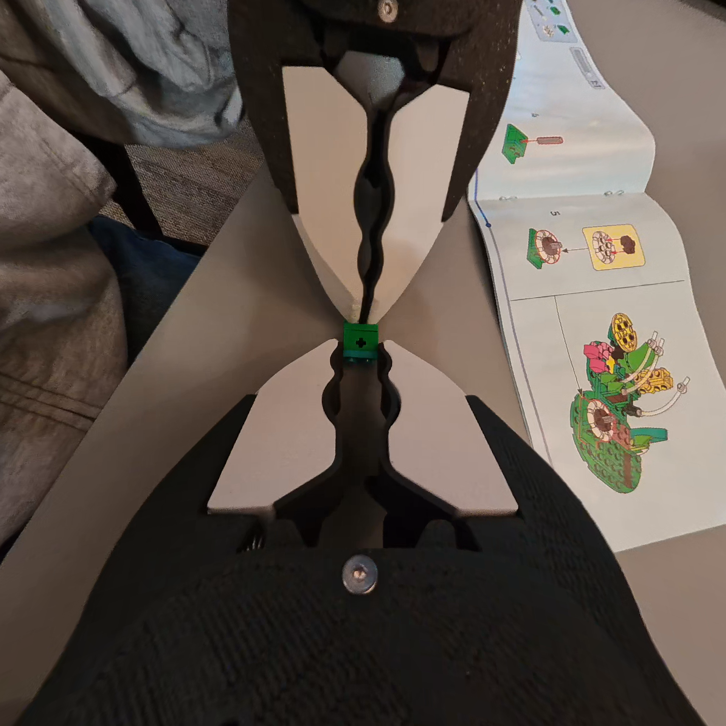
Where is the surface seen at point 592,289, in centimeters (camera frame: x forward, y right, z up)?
(17.6, 13.2, 4.2)

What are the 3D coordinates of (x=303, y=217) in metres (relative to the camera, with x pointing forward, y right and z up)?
(0.113, -0.022, 0.054)

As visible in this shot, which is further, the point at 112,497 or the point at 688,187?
the point at 688,187

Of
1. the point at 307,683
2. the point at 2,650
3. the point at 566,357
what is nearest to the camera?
the point at 307,683

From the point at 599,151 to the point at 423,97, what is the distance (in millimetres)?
159

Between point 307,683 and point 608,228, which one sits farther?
point 608,228

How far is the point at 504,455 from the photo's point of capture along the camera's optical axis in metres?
0.075

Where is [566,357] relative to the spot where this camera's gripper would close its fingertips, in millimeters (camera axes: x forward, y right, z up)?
(21, 111, -5)

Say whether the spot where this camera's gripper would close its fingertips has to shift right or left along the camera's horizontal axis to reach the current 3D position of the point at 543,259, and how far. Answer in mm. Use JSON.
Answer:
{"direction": "right", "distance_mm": 104}

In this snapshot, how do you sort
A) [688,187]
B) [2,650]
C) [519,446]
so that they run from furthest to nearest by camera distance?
[688,187] > [2,650] > [519,446]

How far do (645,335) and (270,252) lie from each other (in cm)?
21.5

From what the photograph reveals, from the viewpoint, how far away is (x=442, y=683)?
39mm

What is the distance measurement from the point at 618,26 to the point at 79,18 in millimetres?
365

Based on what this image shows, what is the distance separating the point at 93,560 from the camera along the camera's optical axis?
11.9 centimetres

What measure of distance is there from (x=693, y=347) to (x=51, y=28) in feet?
1.274

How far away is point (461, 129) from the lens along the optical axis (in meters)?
0.107

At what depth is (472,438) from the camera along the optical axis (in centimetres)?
8.0

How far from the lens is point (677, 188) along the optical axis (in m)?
0.206

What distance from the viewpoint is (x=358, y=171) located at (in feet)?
0.357

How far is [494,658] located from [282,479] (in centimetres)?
4.8

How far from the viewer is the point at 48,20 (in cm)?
15.5

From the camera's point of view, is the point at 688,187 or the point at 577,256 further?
the point at 688,187

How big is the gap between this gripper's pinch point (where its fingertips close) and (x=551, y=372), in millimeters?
103

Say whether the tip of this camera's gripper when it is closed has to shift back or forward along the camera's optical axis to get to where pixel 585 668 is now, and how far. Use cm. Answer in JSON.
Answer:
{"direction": "back", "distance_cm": 10.4}

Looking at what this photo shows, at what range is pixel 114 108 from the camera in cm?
20.2

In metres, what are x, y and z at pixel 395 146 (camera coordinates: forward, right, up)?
(0.107, 0.011, 0.076)

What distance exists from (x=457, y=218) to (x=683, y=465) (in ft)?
0.587
